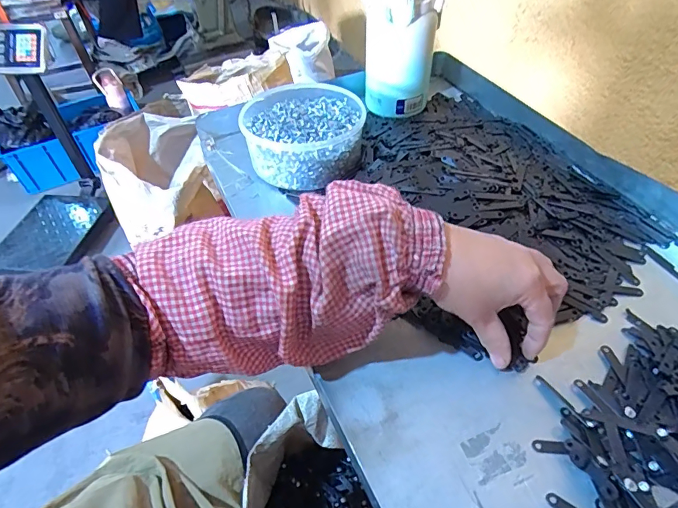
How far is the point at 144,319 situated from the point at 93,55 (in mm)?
2682

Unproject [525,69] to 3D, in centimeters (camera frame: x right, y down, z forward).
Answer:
(62.2, -61.8, 145.6)

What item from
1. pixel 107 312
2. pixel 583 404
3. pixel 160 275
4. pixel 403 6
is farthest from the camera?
pixel 403 6

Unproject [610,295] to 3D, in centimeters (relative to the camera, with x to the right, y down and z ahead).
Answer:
(25.0, 3.9, 40.2)

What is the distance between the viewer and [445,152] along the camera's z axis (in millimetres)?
534

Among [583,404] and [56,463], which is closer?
[583,404]

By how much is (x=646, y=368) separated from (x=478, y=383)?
0.133 m

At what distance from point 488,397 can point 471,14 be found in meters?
1.613

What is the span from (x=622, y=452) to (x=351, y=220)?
24.4 cm

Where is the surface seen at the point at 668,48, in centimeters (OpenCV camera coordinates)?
(80.1, -50.0, 105.8)

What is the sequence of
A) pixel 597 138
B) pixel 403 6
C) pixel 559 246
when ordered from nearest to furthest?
pixel 559 246
pixel 403 6
pixel 597 138

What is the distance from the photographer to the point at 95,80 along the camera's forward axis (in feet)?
6.537

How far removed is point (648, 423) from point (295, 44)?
2251 millimetres

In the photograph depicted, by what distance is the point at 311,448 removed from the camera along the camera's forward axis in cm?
69.2

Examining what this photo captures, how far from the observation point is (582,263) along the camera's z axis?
16.58 inches

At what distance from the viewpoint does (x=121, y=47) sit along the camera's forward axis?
2.313 m

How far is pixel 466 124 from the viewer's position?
0.597m

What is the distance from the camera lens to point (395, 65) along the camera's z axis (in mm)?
580

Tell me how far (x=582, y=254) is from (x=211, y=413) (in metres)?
0.535

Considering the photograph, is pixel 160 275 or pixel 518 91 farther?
pixel 518 91

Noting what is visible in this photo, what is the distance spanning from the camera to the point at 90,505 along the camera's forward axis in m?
0.454

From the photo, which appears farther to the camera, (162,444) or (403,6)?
(162,444)

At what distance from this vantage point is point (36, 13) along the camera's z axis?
2.001 m
